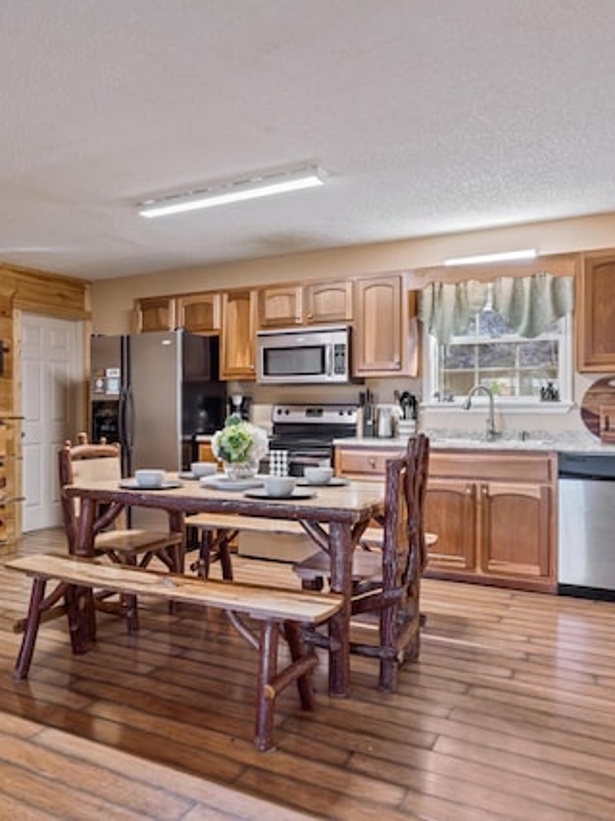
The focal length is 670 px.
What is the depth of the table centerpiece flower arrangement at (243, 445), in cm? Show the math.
Edges: (260, 427), (229, 477)
Physical size ~ 28.7 cm
Size in pixels = sqrt((260 - 229)**2 + (477 - 427)**2) = 59 px
Depth = focal length * physical size / size in pixels = 670 * 28.7 / 59 = 325.9 cm
